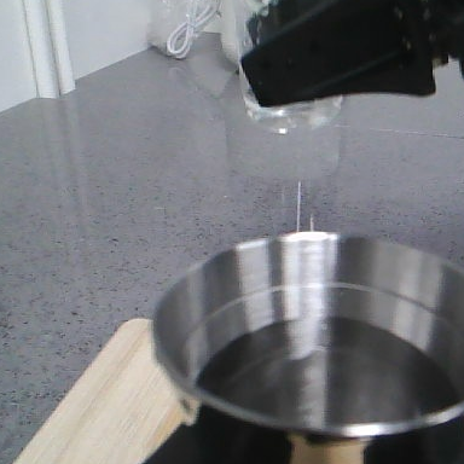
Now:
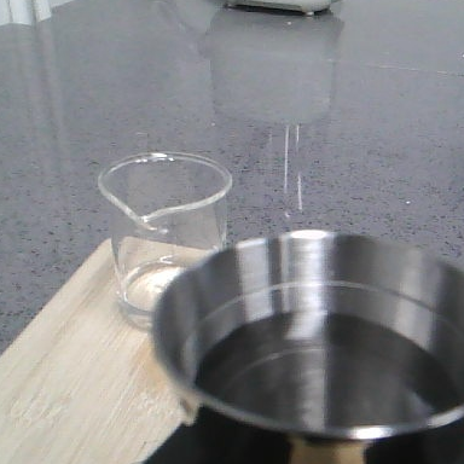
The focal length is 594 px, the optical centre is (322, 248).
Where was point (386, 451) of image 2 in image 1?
on the gripper
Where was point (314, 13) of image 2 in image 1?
hidden
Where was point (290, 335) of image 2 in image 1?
moved
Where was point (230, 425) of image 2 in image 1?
on the gripper
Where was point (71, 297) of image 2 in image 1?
[93, 382]
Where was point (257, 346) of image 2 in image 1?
moved
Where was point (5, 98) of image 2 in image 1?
[33, 175]
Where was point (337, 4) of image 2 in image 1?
hidden
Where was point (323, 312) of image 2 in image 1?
moved
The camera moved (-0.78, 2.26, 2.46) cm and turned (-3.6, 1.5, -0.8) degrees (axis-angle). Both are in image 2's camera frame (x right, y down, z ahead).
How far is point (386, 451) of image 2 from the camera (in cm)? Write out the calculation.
In image 1: it moves with the camera, so can't triangulate
Depth ≈ 6.4 cm
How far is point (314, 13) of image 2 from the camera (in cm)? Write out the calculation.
In image 1: hidden, so can't triangulate
Depth ≈ 93.3 cm
